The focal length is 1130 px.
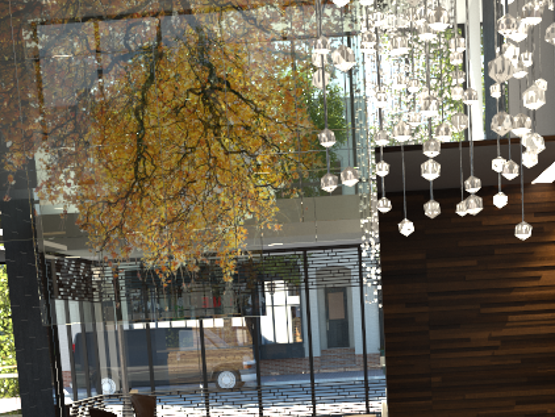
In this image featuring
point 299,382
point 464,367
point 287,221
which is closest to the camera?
point 287,221

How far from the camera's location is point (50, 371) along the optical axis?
8.75 m

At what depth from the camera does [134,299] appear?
7816mm

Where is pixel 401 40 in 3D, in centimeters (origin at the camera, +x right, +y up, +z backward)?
(30, 38, -290)

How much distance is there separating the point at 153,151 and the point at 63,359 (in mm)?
1883

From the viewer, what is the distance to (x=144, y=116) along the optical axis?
792 cm

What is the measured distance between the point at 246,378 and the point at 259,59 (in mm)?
2276

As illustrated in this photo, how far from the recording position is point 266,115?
7.85m

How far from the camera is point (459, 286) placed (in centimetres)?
1144

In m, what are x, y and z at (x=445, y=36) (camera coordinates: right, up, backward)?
(1.20, 1.17, -8.74)

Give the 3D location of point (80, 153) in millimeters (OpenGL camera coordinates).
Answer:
(-1289, 331, -7936)

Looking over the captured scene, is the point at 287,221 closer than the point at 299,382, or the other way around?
the point at 287,221

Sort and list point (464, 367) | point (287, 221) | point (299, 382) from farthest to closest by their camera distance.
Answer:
point (464, 367)
point (299, 382)
point (287, 221)

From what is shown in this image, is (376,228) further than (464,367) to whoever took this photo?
No

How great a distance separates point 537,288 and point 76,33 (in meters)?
5.44

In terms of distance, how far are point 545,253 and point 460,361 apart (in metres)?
1.32

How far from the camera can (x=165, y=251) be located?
783 centimetres

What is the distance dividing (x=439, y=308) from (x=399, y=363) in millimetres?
675

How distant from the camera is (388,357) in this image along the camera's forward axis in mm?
11442

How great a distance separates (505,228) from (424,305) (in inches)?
42.7

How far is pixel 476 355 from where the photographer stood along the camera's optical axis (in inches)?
447

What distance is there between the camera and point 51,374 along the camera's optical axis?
8746mm

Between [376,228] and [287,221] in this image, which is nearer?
[287,221]
